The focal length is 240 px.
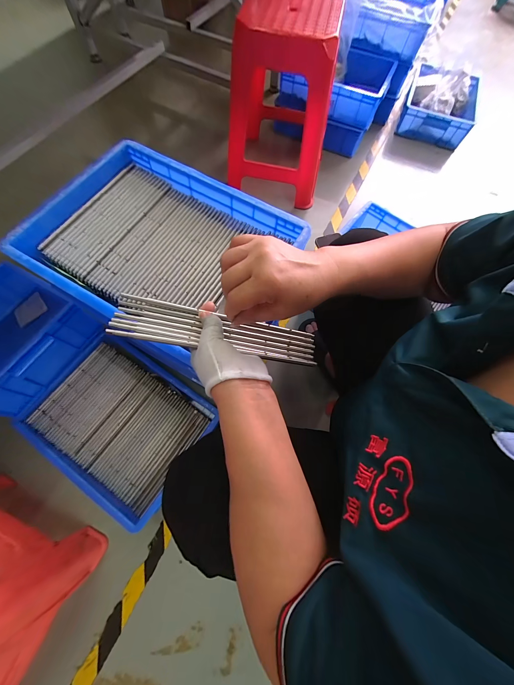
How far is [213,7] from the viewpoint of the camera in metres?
1.068

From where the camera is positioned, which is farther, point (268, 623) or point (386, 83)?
point (386, 83)

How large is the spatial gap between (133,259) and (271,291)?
319 millimetres

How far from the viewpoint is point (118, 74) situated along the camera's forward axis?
1004 mm

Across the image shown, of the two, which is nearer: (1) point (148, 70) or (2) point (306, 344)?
(2) point (306, 344)

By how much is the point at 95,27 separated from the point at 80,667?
2257mm

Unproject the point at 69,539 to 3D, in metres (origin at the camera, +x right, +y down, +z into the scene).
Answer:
(-0.406, 0.425, 0.523)

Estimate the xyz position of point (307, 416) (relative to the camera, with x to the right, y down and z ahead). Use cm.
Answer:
(14.8, 21.6, 70.8)

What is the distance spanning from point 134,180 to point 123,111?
1080 mm

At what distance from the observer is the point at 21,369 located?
0.525m

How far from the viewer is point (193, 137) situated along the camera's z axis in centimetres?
111.5

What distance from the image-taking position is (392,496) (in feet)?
0.552

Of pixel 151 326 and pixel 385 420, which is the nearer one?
pixel 385 420

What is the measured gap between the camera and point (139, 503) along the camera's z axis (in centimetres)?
54.9

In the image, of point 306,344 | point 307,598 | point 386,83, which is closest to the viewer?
point 307,598

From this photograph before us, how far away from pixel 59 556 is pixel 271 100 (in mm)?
1803

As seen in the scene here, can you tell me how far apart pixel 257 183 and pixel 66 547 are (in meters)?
1.187

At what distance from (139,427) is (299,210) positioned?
0.948m

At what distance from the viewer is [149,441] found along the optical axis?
0.605 m

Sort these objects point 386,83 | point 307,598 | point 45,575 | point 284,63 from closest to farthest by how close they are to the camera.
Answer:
1. point 307,598
2. point 45,575
3. point 284,63
4. point 386,83

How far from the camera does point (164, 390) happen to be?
2.100 feet

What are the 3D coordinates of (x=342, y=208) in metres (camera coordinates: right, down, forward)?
(0.340, -0.536, 0.967)

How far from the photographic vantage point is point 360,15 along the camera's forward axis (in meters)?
0.916
